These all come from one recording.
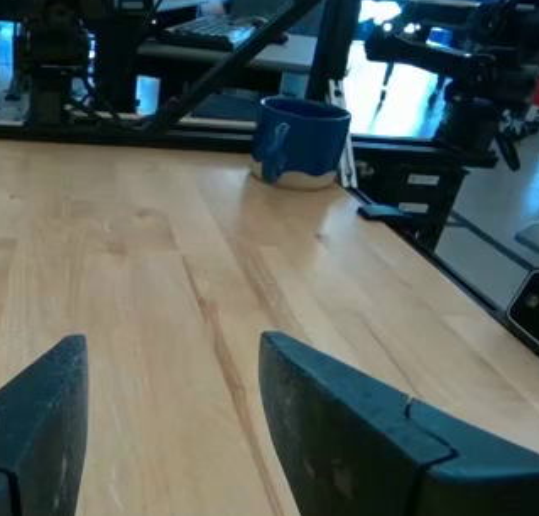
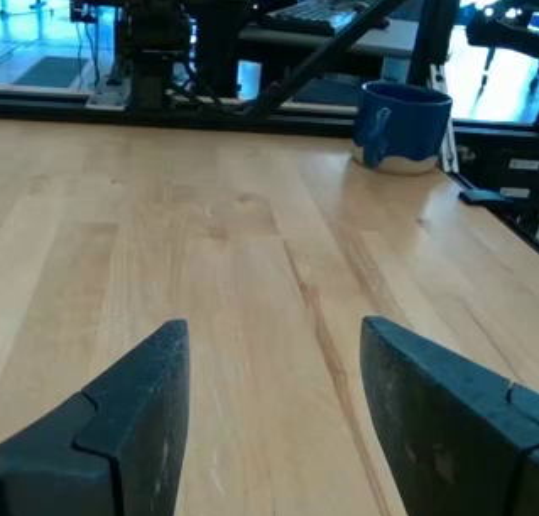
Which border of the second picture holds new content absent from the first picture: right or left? left
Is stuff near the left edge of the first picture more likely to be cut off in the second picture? no
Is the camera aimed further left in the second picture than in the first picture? yes
